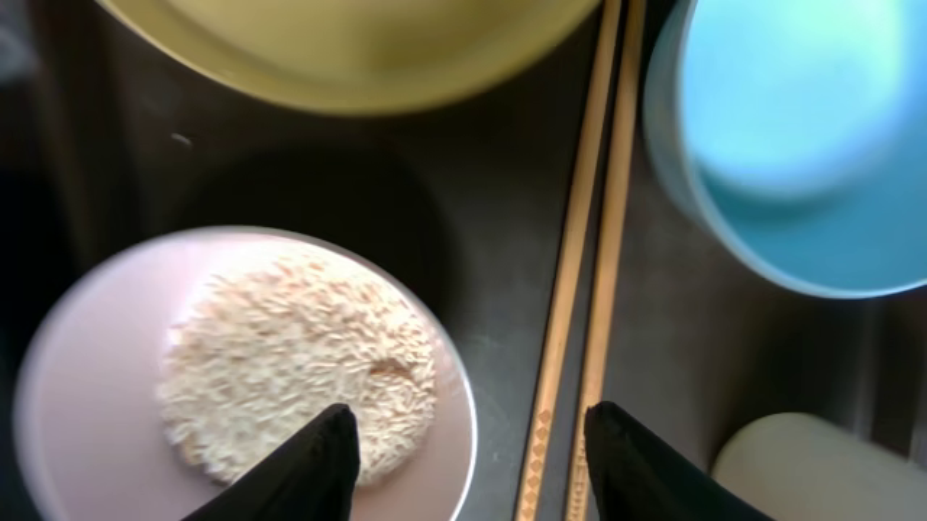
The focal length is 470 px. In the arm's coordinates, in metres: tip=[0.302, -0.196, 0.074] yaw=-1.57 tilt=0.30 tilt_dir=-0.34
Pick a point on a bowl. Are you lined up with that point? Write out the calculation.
Bowl: pixel (362, 58)
Going straight down, the gripper lands at: (442, 314)
Gap right in the image ≈ -0.026 m
Gap up in the image ≈ 0.088 m
Image right, in the arm's axes = (cos(yaw), sin(yaw)) = (cos(-1.57), sin(-1.57)) = (0.001, -1.000)
Image up, in the arm's axes = (-sin(yaw), cos(yaw)) = (1.000, 0.001)
Move = gap right × image right + gap up × image up = -0.026 × (0.001, -1.000) + 0.088 × (1.000, 0.001) = (0.088, 0.026) m
New position = tip + move = (0.302, -0.196) + (0.088, 0.026) = (0.390, -0.170) m
Length of the move = √(0.088² + 0.026²) = 0.092 m
Lined up (within 0.02 m)? 0.092 ≥ 0.02, so no
